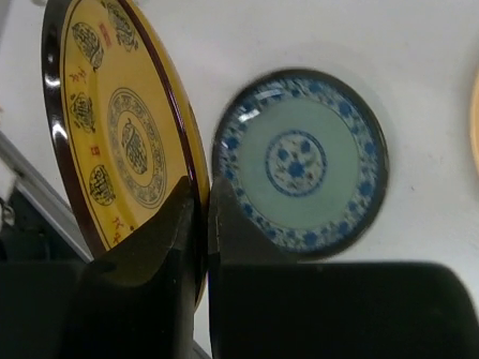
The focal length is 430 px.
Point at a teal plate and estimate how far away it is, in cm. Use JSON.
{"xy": [299, 148], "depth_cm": 33.5}
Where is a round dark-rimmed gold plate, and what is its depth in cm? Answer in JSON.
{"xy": [125, 136], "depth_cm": 19.3}
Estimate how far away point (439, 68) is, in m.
0.28
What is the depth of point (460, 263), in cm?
27.1
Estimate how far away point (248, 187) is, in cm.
36.0
